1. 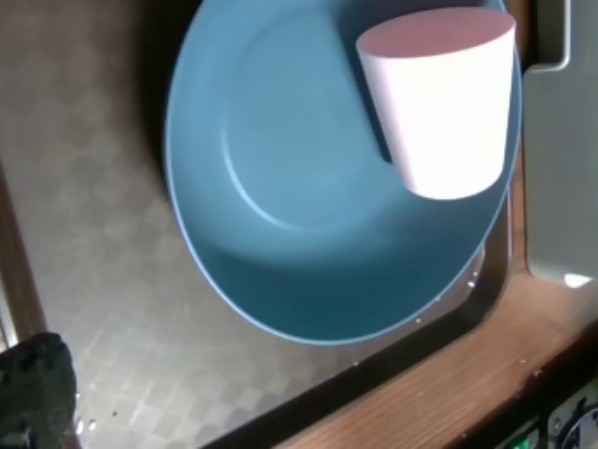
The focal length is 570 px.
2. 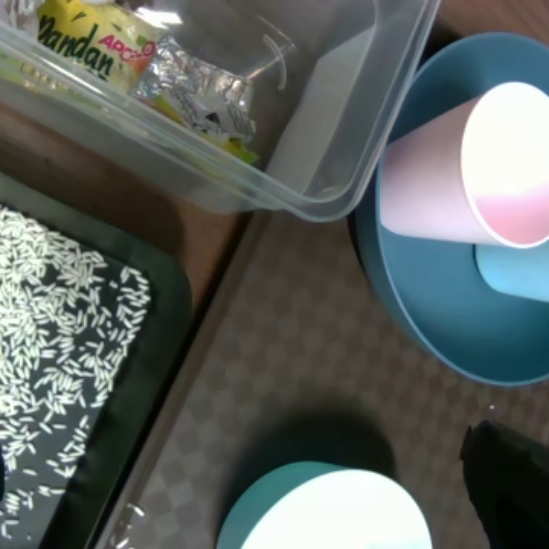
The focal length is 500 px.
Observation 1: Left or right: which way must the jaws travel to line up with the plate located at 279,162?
left
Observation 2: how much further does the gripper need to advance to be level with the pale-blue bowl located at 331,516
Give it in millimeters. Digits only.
96
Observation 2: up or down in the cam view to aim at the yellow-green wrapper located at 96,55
up
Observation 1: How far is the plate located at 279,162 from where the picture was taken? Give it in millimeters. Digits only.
286
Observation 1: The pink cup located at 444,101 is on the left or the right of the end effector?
right
